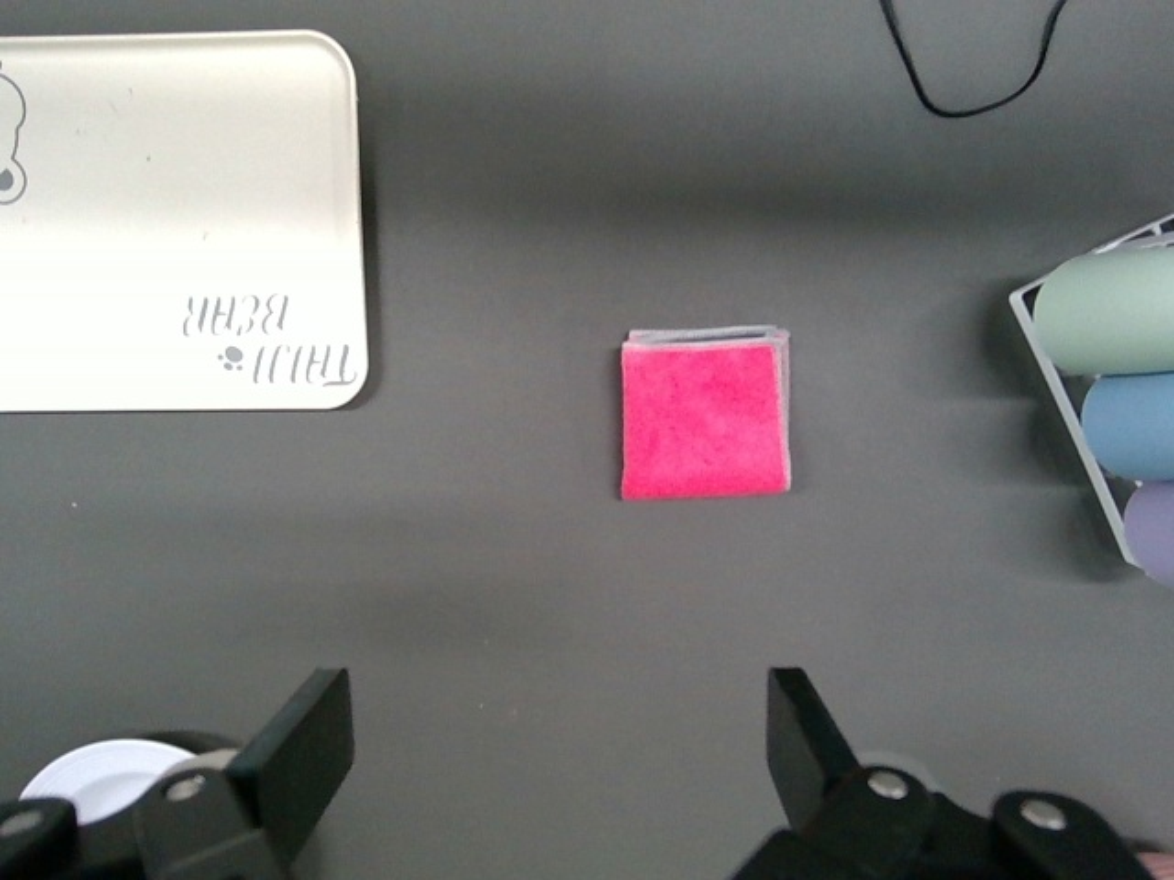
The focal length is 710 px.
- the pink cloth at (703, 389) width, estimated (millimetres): 115
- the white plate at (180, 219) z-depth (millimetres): 524
